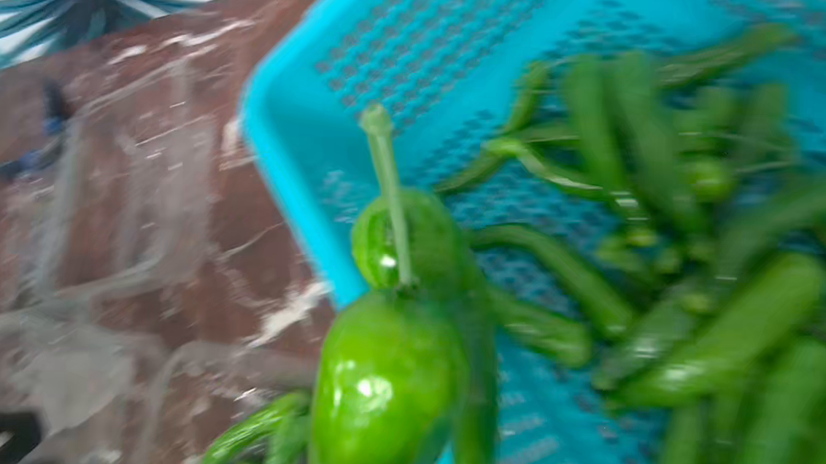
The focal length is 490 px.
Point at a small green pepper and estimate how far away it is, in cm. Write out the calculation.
Position in the image: (770, 306)
Edges: (656, 406), (821, 264)
Size in the image = √((821 − 656)² + (406 − 264)²) = 218 px
Physical size ≈ 8.4 cm
Distance = focal length × physical size ÷ size in the image = 490 × 8.4 ÷ 218 = 18.9 cm
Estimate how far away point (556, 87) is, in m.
0.302
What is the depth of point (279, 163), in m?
0.248
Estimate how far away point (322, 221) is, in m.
0.223
